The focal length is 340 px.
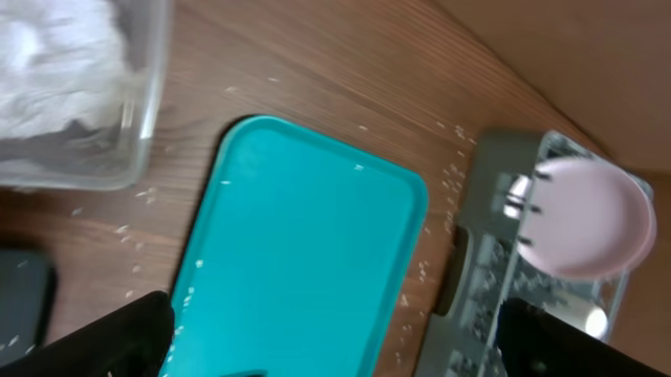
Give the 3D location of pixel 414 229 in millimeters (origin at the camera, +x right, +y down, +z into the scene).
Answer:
(113, 59, 498)

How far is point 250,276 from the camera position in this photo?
38.5 centimetres

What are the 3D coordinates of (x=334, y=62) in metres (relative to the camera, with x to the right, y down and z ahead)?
(-0.002, -0.148, 0.396)

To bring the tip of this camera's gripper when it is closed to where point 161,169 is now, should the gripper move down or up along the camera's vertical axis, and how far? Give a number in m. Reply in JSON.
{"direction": "up", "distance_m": 0.053}

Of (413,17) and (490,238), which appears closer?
(413,17)

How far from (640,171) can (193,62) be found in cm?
99.3

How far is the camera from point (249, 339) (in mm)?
398

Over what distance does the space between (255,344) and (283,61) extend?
1.071 feet

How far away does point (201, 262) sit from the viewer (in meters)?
0.353

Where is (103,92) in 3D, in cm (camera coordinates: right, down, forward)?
(-18.8, -7.8, 27.2)

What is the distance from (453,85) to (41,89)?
0.475 m

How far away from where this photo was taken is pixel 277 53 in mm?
358

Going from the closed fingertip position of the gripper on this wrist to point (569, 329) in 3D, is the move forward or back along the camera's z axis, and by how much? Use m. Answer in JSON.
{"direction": "back", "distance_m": 0.023}

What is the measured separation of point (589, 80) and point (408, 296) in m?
0.435

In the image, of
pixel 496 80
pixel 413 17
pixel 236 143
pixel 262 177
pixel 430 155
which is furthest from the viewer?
pixel 496 80

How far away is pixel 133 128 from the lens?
0.297 m

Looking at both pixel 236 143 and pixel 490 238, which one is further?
pixel 490 238

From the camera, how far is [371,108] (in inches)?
17.13

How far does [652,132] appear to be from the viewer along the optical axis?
0.612 m

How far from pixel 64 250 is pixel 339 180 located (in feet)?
0.919

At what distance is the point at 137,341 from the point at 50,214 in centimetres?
28.1

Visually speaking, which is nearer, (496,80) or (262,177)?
(262,177)

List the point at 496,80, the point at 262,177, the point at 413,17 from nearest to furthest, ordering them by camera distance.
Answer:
the point at 262,177
the point at 413,17
the point at 496,80

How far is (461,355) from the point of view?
521 mm

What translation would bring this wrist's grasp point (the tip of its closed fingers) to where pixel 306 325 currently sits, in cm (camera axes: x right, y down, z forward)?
(-3.8, 14.2, 34.4)

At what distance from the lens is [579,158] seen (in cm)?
51.4

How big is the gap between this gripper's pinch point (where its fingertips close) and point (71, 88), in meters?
0.281
